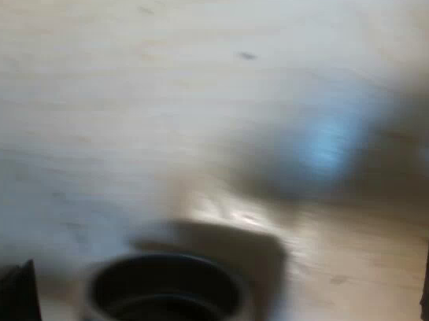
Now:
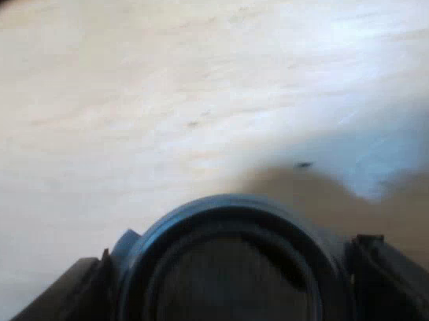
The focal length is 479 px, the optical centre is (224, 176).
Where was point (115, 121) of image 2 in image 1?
[71, 0]
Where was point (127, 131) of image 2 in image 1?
[83, 11]
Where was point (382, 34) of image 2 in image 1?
out of view
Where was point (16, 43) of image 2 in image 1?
out of view
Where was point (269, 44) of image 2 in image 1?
out of view
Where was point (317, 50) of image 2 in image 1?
out of view
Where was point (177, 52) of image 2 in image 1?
out of view
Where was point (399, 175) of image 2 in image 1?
[323, 63]
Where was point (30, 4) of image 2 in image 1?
out of view
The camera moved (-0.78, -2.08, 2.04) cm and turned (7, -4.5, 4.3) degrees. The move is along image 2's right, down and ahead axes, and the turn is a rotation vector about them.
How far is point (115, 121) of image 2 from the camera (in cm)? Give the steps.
In image 1: (71, 0)
Lens distortion: small
Corrected for the turn = (71, 0) rotated by (-7, 4.5, -4.3) degrees = (106, 77)
Disparity in y = 77 - 121 = -44 px
Pixels from centre = 77 - 176 = -99 px
Depth = (focal length × move down - pixels from centre × move ahead) / disparity = (479 × (-2.08) - (-99) × 2.04) / (-44) = (-996.32 - (-201.96)) / (-44) = -794.36 / (-44) = 18.1 cm
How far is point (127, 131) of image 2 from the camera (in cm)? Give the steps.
In image 1: (83, 11)
Lens distortion: small
Corrected for the turn = (83, 11) rotated by (-7, 4.5, -4.3) degrees = (118, 86)
Disparity in y = 86 - 131 = -45 px
Pixels from centre = 86 - 176 = -90 px
Depth = (focal length × move down - pixels from centre × move ahead) / disparity = (479 × (-2.08) - (-90) × 2.04) / (-45) = (-996.32 - (-183.6)) / (-45) = -812.72 / (-45) = 18.1 cm
